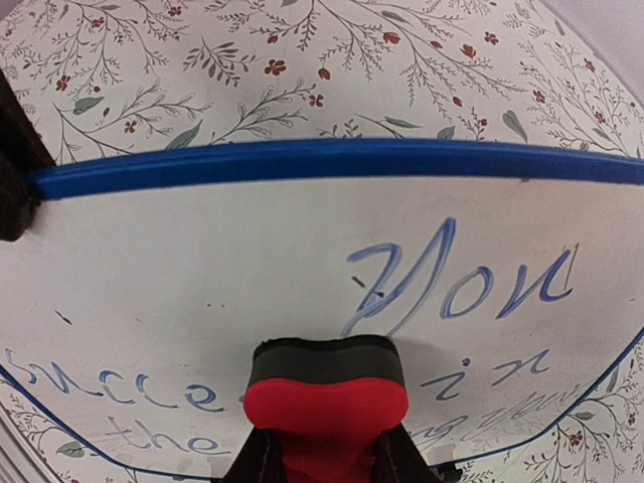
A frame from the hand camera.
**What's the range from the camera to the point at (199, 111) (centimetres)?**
About 23.6 cm.

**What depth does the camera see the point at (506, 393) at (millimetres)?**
About 120 mm.

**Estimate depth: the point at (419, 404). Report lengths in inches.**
About 4.5 in.

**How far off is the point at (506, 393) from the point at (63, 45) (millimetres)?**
About 448 mm.

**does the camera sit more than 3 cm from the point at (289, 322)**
Yes.

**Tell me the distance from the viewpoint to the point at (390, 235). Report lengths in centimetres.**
About 6.4 cm.

